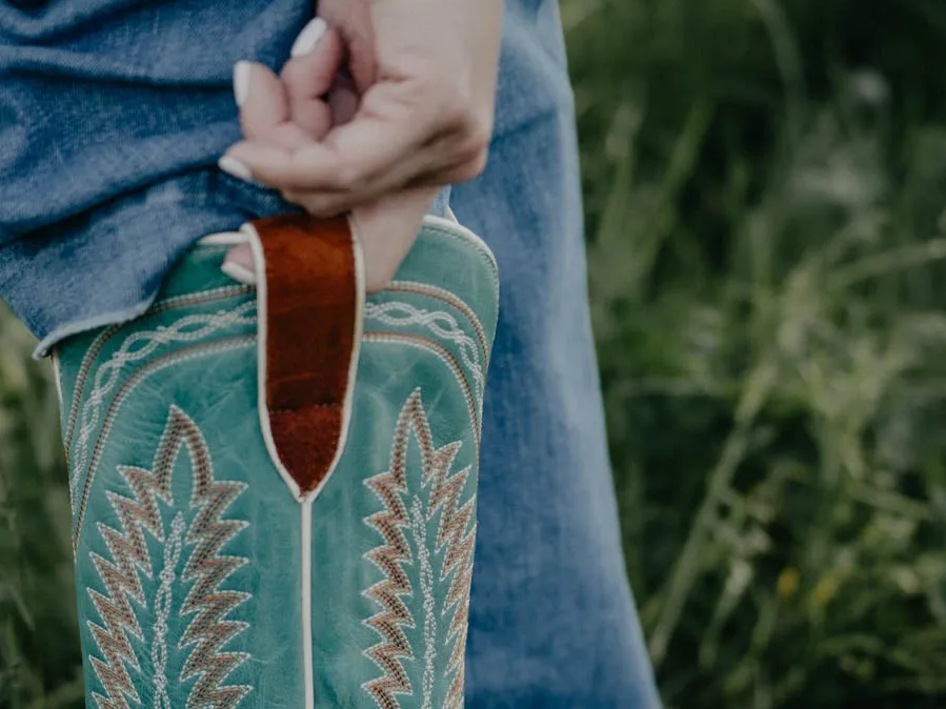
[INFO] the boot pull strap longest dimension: 96 mm.
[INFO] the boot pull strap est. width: 34 mm.
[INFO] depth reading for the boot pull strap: 787 mm.
